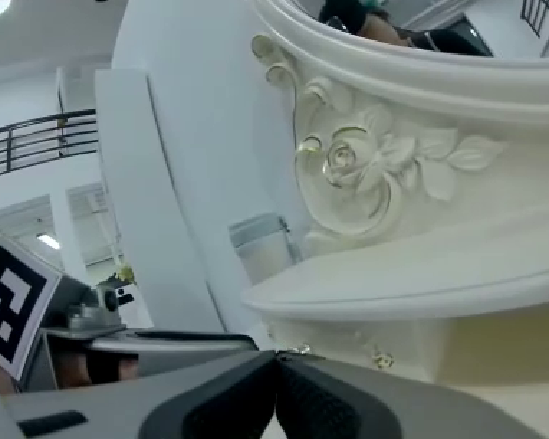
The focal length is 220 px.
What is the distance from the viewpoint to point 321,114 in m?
0.246

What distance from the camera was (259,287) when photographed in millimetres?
232

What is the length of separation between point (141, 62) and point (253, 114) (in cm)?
113.3

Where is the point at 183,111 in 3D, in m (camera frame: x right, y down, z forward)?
(-0.300, -0.363, 0.661)

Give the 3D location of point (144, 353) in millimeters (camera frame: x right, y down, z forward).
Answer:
(-71, 71, 94)

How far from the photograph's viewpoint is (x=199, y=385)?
0.061 meters

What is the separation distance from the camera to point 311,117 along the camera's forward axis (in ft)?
0.840

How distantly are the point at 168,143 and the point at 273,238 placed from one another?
2.408 feet

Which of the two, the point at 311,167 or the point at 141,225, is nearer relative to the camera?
the point at 311,167

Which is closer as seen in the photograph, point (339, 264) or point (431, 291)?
point (431, 291)

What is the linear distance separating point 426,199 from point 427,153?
43 mm

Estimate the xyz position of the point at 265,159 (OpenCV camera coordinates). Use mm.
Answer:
(-18, -117, 416)

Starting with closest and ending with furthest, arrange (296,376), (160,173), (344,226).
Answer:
1. (296,376)
2. (344,226)
3. (160,173)

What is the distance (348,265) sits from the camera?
19.5cm

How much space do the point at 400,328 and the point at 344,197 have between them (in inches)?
6.51

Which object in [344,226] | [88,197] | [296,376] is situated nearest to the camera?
[296,376]

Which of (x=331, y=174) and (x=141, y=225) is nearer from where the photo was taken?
(x=331, y=174)

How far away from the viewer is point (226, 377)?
0.221 feet

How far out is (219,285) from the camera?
0.736 m

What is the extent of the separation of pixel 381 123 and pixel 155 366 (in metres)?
0.267

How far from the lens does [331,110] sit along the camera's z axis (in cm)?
23.5

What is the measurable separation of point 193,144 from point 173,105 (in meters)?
0.231

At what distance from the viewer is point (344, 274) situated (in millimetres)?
170
